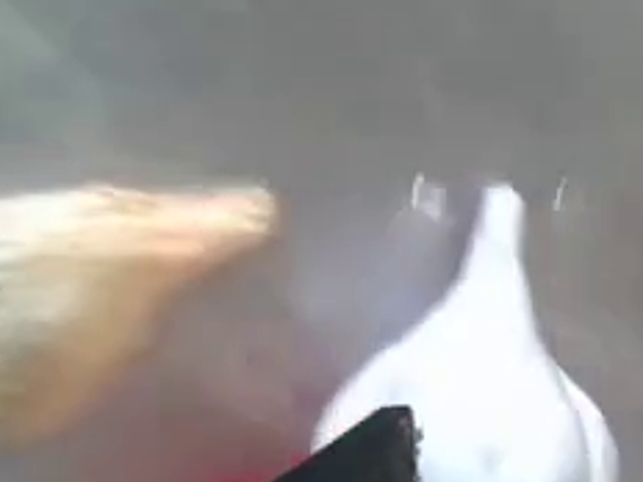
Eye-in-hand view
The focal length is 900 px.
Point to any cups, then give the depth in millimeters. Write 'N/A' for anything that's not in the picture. N/A
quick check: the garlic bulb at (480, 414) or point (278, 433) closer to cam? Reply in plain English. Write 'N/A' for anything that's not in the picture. The garlic bulb at (480, 414) is nearer the lens.
